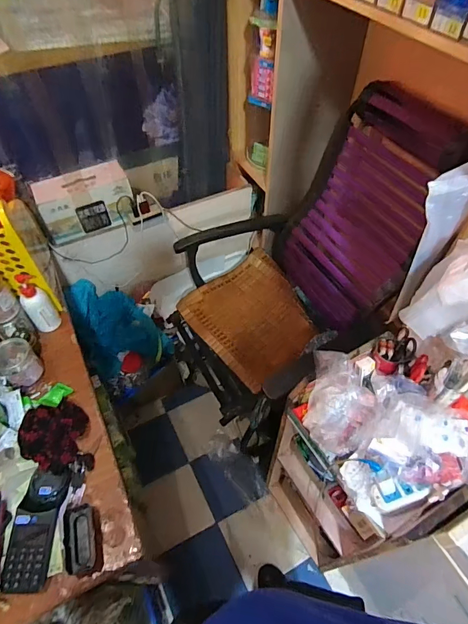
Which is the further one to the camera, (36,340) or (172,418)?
(172,418)

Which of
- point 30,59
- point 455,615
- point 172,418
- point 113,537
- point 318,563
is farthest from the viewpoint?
point 172,418

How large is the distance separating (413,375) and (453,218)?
323mm

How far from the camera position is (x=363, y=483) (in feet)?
2.330

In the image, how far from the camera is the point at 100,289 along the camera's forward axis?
137.8 centimetres

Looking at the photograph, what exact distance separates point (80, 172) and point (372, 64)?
0.907m

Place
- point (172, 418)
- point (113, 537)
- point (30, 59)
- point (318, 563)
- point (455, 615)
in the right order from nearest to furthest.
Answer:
point (113, 537) < point (455, 615) < point (30, 59) < point (318, 563) < point (172, 418)

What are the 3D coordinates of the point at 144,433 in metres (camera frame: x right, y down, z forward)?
(-0.374, 0.508, 1.527)

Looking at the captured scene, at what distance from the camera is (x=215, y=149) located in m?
1.400

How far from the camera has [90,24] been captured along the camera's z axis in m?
1.150

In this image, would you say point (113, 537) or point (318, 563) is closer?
point (113, 537)

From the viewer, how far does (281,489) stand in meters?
1.337

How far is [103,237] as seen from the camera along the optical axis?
1.286 metres

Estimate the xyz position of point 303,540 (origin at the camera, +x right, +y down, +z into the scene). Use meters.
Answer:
(0.240, 0.797, 1.255)

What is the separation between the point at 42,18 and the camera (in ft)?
3.789

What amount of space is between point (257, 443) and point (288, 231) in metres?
0.818

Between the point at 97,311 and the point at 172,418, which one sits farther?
the point at 172,418

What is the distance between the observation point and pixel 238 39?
46.06 inches

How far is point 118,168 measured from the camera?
3.963ft

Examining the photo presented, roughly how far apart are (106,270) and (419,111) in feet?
3.513

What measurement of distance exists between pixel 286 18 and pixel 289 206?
53.1cm

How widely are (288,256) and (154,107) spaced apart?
0.747m

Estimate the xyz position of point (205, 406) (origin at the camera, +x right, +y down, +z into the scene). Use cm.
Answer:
(-12.1, 41.0, 157.9)
